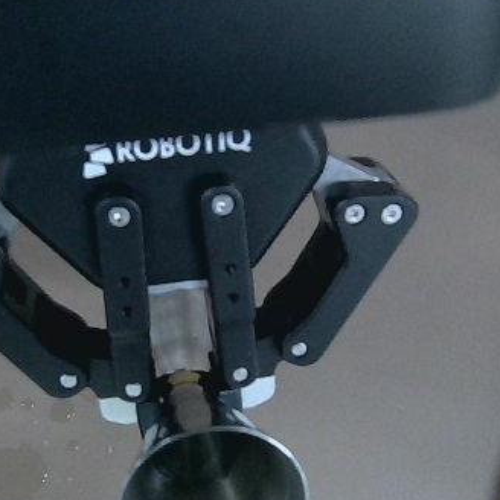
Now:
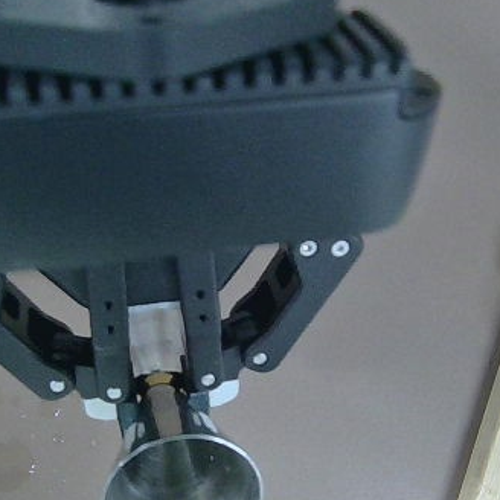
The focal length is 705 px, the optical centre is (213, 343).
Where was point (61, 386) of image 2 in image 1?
moved
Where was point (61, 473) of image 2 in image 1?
[76, 483]
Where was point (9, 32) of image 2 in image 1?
moved
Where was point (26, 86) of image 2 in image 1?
moved
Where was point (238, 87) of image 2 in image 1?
moved
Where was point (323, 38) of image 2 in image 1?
moved
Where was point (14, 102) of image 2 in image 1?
out of view
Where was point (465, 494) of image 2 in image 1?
out of view
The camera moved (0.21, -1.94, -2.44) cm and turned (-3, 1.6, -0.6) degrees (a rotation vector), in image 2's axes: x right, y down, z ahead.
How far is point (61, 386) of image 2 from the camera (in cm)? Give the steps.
In image 1: it moved, so can't triangulate
Estimated depth: about 23.9 cm
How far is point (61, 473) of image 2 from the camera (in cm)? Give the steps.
In image 1: (76, 483)
Lens distortion: small
Without the rotation = (76, 483) rotated by (3, -1.6, 0.6) degrees = (56, 444)
Shift in y = 444 - 473 = -29 px
Pixels from centre = 444 - 343 = 101 px
Depth = (focal length * move down - pixels from centre * move ahead) / shift = (705 * (-1.94) - 101 * (-2.44)) / (-29) = (-1367.7 - (-246.44)) / (-29) = -1121.26 / (-29) = 38.7 cm
